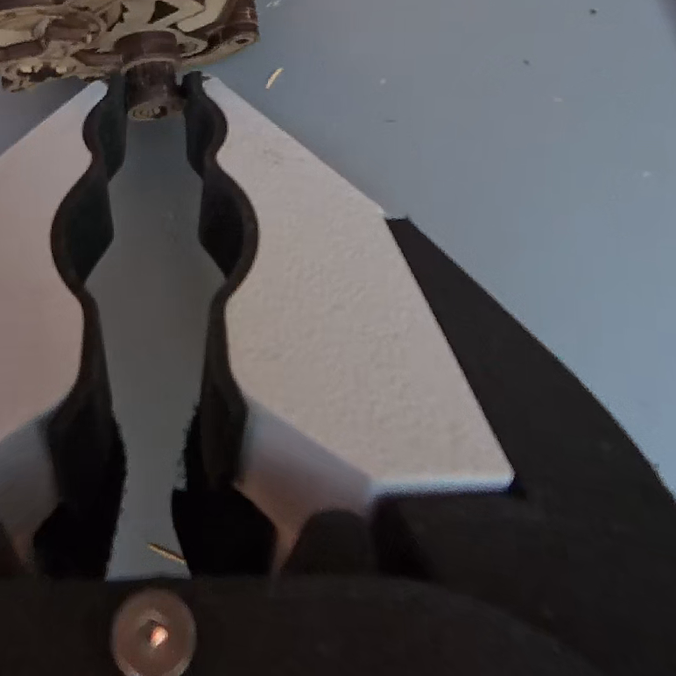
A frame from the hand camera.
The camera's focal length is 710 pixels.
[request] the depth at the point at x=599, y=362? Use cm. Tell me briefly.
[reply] Its depth is about 15.2 centimetres.
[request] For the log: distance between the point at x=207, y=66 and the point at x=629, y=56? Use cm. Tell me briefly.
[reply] 8.6 centimetres
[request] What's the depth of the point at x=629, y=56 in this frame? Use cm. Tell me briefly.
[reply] Around 14.8 centimetres.
